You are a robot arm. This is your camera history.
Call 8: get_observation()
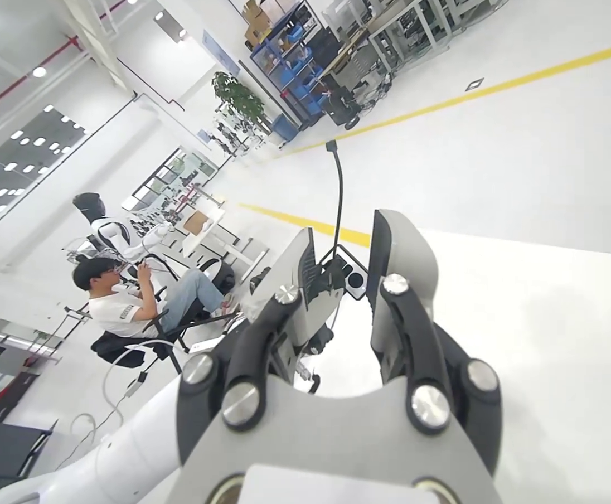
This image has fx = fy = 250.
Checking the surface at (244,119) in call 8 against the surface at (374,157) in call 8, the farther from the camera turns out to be the surface at (244,119) in call 8.
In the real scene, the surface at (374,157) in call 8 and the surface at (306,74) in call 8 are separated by 3.03 meters, point to point.
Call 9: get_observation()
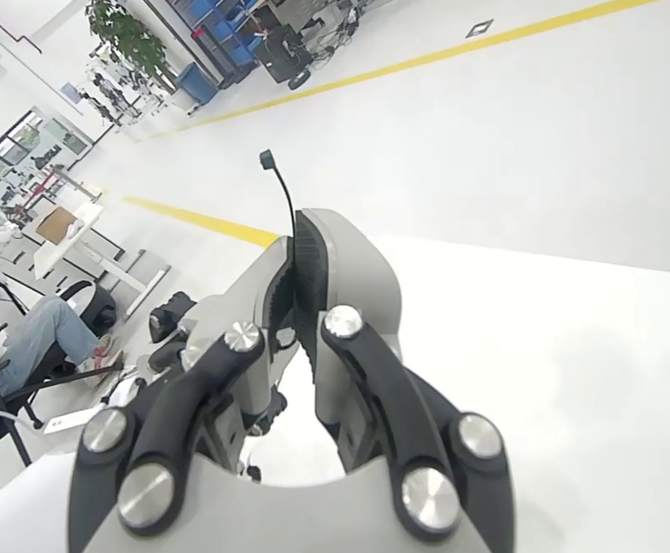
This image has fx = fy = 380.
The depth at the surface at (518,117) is 1.61 meters.
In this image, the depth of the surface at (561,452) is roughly 0.36 meters.
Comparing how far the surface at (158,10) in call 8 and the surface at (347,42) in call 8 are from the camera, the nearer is the surface at (347,42) in call 8.
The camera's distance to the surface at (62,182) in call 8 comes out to 5.79 meters.
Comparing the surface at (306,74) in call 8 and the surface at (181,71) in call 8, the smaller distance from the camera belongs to the surface at (306,74) in call 8.
